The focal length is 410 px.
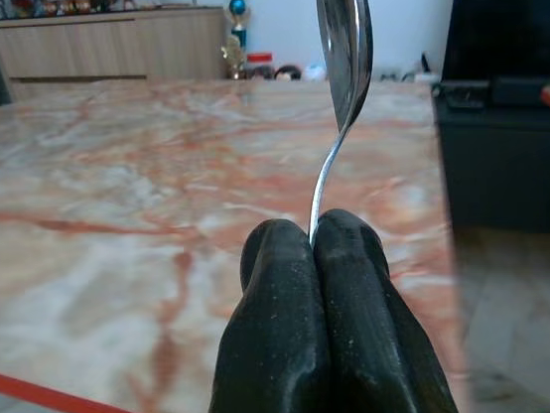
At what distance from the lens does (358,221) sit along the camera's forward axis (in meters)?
0.10

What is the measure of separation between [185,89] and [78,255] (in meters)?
0.69

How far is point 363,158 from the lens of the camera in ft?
1.54

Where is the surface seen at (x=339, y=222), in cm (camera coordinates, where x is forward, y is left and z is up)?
(9.3, -1.5, -0.4)

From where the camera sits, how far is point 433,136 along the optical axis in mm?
534

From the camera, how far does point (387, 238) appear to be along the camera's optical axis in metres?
0.31

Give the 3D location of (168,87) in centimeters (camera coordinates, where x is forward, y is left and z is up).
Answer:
(95.5, 25.4, 28.2)

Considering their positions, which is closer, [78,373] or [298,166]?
[78,373]

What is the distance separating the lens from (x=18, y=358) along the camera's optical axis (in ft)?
0.73

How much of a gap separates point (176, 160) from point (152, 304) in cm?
27.8

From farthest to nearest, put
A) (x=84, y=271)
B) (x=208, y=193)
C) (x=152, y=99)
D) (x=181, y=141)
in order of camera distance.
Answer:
(x=152, y=99), (x=181, y=141), (x=208, y=193), (x=84, y=271)

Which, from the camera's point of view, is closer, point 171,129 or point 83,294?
point 83,294

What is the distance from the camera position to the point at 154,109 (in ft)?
2.54

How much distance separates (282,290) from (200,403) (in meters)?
0.15

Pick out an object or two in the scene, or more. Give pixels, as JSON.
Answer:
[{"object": "wooden sideboard", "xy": [89, 45]}, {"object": "metal spoon", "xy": [343, 49]}]

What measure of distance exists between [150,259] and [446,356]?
212mm

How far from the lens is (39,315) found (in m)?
0.25

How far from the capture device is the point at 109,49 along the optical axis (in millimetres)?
1236
